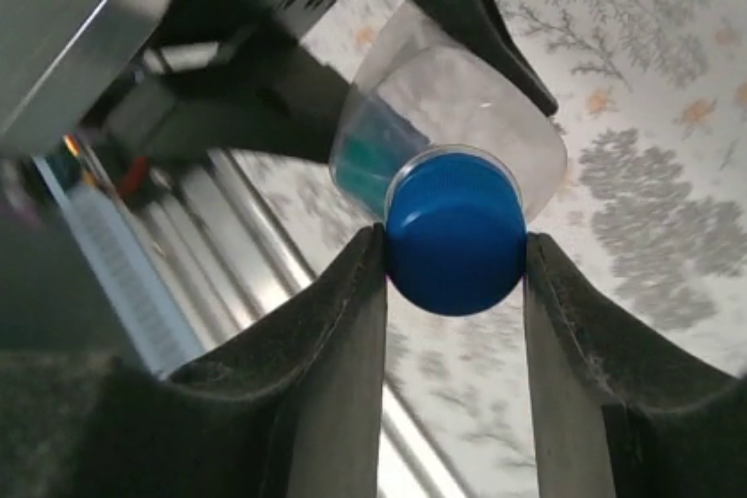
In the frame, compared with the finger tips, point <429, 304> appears lower.
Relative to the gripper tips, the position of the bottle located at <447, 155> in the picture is higher.
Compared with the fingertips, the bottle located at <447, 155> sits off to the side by 3 mm to the left.
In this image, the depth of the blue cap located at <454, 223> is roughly 136 mm.
